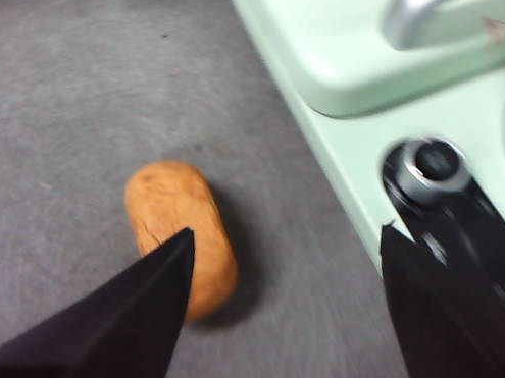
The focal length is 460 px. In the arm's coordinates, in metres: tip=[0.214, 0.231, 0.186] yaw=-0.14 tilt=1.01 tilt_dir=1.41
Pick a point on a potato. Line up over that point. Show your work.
Potato: at (174, 197)
Where the gripper would land: (274, 361)
Error right in the image ≈ -0.059 m
Error up in the image ≈ 0.073 m
Image right, in the arm's axes = (cos(yaw), sin(yaw)) = (cos(-0.14), sin(-0.14)) = (0.990, -0.140)
Image up, in the arm's axes = (-sin(yaw), cos(yaw)) = (0.140, 0.990)
Move = error right × image right + error up × image up = -0.059 × (0.990, -0.140) + 0.073 × (0.140, 0.990) = (-0.048, 0.081) m
New position = tip + move = (0.214, 0.231) + (-0.048, 0.081) = (0.166, 0.312) m
Length of the move = √((-0.048)² + 0.081²) = 0.094 m
Lined up to begin with (within 0.02 m)? 0.094 ≥ 0.02, so no
